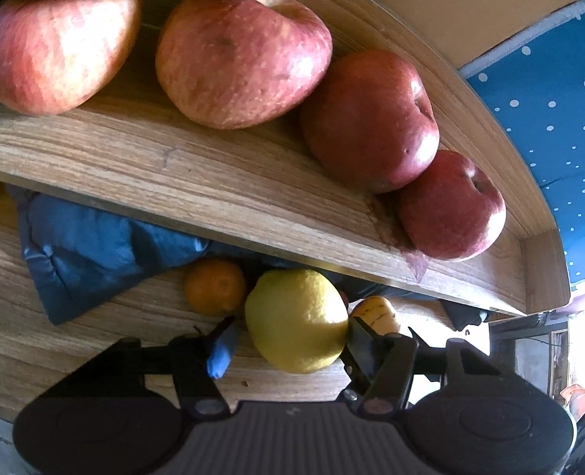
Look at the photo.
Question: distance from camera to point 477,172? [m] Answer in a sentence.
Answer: The z-distance from the camera to point 477,172 is 0.136 m.

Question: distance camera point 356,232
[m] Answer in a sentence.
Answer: Point 356,232 lies at roughly 0.142 m from the camera.

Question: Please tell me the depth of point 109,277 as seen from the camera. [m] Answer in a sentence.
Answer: Looking through the camera, point 109,277 is about 0.122 m away.

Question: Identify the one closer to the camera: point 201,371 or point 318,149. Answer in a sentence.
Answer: Between point 201,371 and point 318,149, the one closer to the camera is point 201,371.

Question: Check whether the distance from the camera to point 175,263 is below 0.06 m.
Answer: No.

